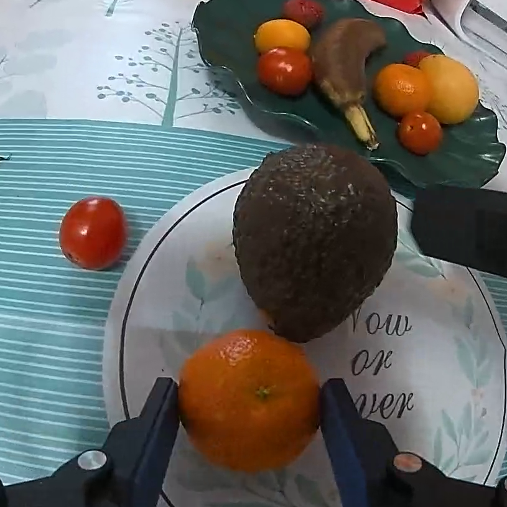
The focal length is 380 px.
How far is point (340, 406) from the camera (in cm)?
10.0
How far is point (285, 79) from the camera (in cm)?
19.1
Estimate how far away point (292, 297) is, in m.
0.118
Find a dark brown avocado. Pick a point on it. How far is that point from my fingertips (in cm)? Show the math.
Where the fingertips would meet: pixel (243, 392), depth ≈ 13.1 cm
Dark brown avocado: pixel (313, 218), depth ≈ 11.5 cm
Forward = object depth - fingertip depth = 11.5 - 13.1 = -1.6 cm
Right of the fingertips ≈ 2.2 cm
Down from the fingertips ≈ -5.8 cm
Straight-line distance = √(forward² + right² + down²) = √((-1.6)² + 2.2² + (-5.8)²) = 6.4 cm
